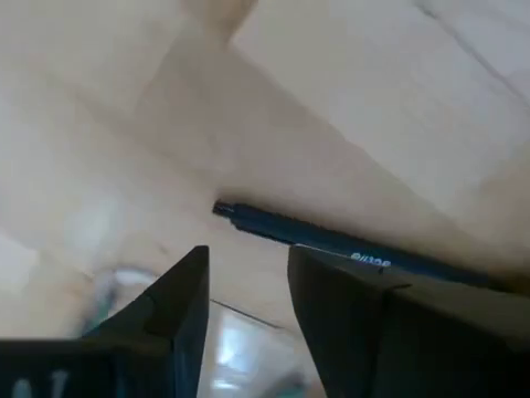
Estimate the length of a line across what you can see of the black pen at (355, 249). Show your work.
Actual size ≈ 13.0 cm
Edge pixels: (213, 208), (483, 287)
Size in pixels = sqrt((483 - 213)^2 + (287 - 208)^2) = 281 px
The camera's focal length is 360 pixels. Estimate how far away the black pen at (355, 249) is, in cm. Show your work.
Distance from the camera = focal length * actual size / size in pixels = 360 * 13.0 / 281 = 16.7 cm
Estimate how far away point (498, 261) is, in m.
0.161
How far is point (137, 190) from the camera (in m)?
0.160
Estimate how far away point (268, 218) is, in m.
0.154
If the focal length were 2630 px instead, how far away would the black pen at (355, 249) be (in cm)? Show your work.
Distance from the camera = focal length * actual size / size in pixels = 2630 * 13.0 / 281 = 121.7 cm
